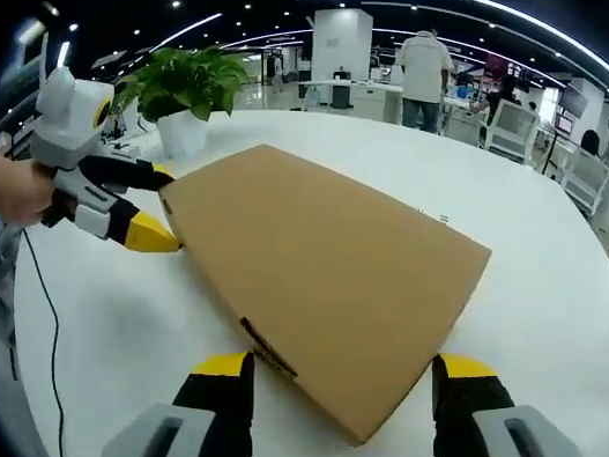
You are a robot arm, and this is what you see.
1. How big is the depth gap between point <467, 127> and point <221, 71>? [m]
1.66 m.
2. how far is it point <467, 127> to point <338, 64>
[m]
3.61 m.
3. Is point <216, 150> in front of point <435, 124>, as seen from the camera? Write 1 for yes and 0 for no.
1
4. So how far away from us is point <338, 64> in this picture? [m]
4.51 m.
